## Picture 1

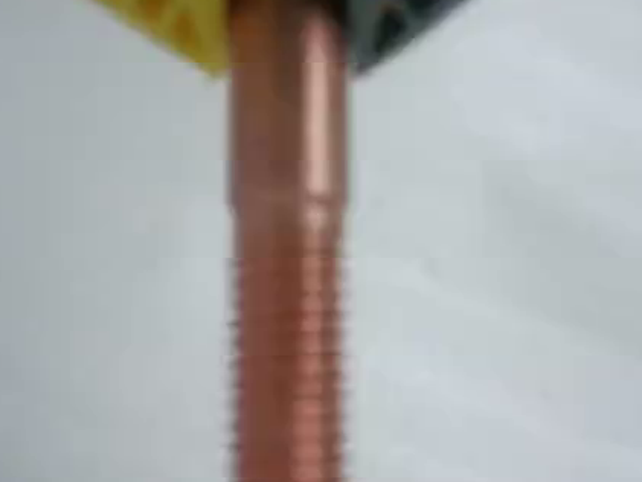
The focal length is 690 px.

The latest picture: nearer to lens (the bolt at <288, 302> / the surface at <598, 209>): The bolt at <288, 302>
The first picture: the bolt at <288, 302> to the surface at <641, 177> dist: 18.0cm
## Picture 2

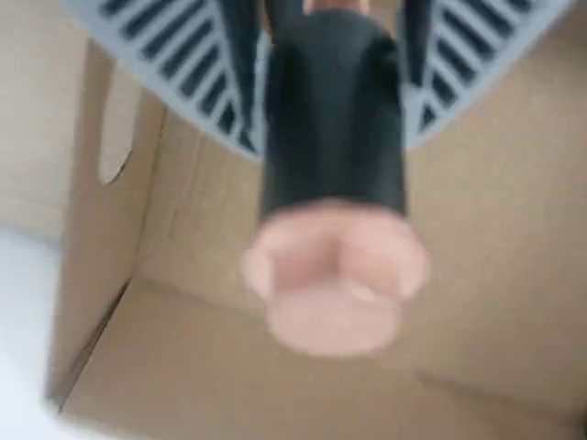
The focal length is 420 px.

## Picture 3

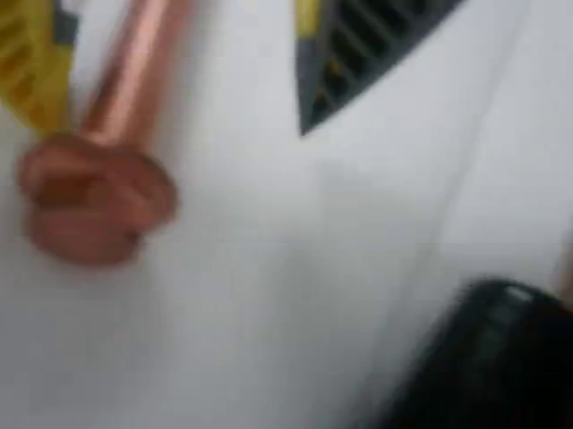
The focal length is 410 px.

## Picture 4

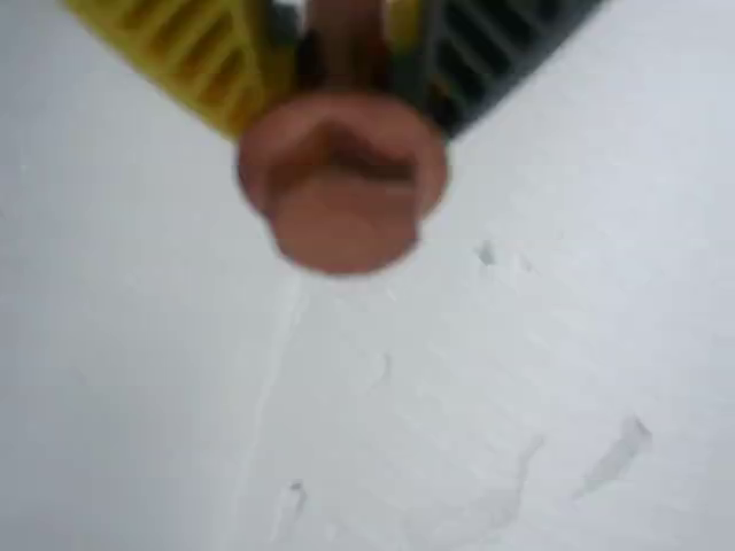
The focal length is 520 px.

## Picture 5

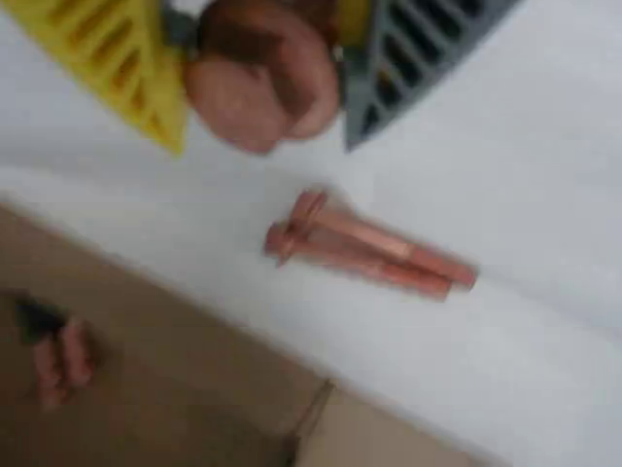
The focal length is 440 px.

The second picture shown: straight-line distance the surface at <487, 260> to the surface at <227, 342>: 16.2cm
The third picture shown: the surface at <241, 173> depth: 12.2cm
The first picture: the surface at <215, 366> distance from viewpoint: 25.5cm
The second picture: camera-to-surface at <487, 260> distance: 25.2cm
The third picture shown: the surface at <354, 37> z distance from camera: 8.6cm
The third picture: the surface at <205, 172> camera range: 12.5cm
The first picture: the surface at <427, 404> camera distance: 26.0cm
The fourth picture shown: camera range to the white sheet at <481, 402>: 24.9cm
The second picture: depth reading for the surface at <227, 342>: 24.1cm
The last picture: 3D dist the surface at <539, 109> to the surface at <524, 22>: 7.1cm
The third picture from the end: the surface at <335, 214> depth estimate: 11.8cm
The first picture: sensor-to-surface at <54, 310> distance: 24.8cm
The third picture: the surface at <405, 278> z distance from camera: 11.9cm
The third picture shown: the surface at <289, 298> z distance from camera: 13.3cm
